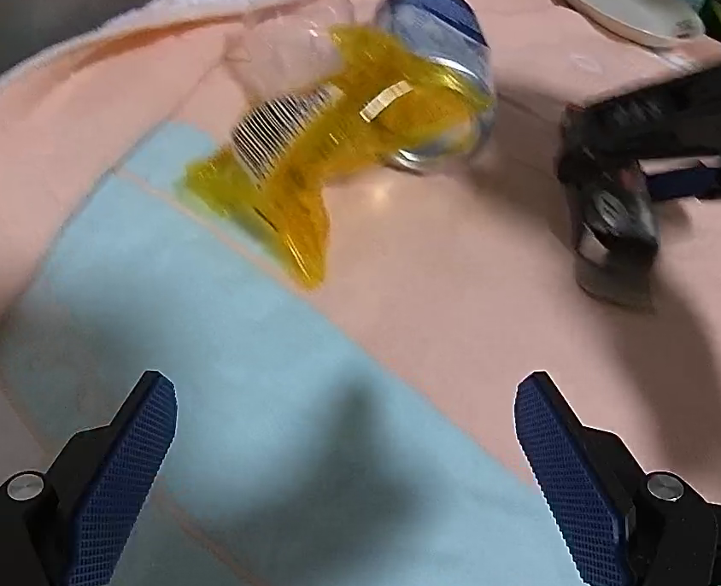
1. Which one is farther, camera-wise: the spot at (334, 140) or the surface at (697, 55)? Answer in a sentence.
In terms of distance to the camera, between the spot at (334, 140) and the surface at (697, 55) the larger belongs to the surface at (697, 55).
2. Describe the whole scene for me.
A gripper with two dark, blue-padded fingers is open above a surface covered in peach and light-blue cloth. A shiny yellow plastic packet lies near the top beside a blue and silver can, with part of a pale dish in the top right corner. Another dark mechanical arm or gripper reaches in from the right and looks blurry.
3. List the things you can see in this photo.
There is a shiny plastic packet, a can, part of a dish, a patterned cloth, the camera's own gripper fingers and another dark mechanical arm or gripper.
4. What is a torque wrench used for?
Tightening bolts to a set torque
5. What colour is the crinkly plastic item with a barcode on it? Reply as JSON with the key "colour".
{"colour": "yellow"}
